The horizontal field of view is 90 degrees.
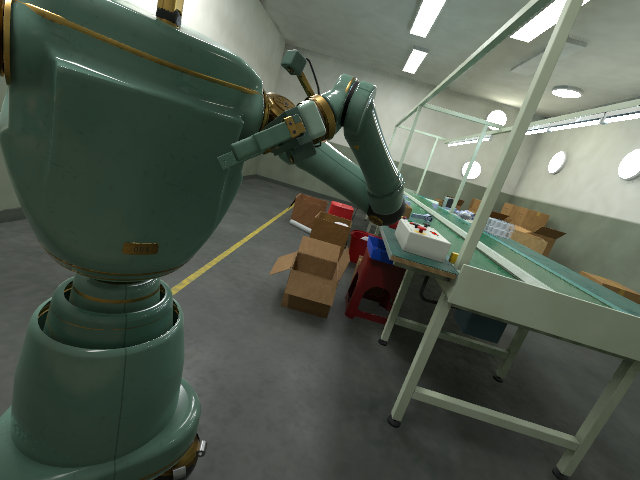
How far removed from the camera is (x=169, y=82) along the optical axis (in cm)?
50.9

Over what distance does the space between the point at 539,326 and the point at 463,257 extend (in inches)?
14.51

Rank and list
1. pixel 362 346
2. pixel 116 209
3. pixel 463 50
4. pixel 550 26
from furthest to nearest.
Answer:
1. pixel 463 50
2. pixel 550 26
3. pixel 362 346
4. pixel 116 209

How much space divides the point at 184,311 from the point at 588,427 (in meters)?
1.947

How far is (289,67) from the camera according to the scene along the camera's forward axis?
441 millimetres

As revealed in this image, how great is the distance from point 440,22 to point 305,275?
384.5cm

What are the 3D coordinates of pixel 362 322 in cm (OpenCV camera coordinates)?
(29.6, 57.5, 222.8)

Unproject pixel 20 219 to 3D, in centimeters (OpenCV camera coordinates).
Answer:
(-211.0, -14.4, 225.3)

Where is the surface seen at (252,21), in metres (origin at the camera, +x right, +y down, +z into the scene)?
(-1.037, -3.357, 4.912)

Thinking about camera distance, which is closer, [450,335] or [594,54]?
[450,335]

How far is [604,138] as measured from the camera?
15.690ft

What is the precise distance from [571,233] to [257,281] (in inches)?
195.83

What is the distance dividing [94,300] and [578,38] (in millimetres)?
4859

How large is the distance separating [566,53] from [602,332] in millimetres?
4040

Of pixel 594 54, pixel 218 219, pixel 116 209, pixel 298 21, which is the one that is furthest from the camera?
pixel 298 21

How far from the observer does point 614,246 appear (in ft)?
13.313

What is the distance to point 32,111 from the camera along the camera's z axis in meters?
0.458

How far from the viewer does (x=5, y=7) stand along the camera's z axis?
0.390 meters

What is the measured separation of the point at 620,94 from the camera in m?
4.496

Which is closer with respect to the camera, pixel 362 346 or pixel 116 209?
pixel 116 209

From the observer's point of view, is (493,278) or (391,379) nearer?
(493,278)

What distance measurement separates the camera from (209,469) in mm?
1016

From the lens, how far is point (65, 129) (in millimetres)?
467
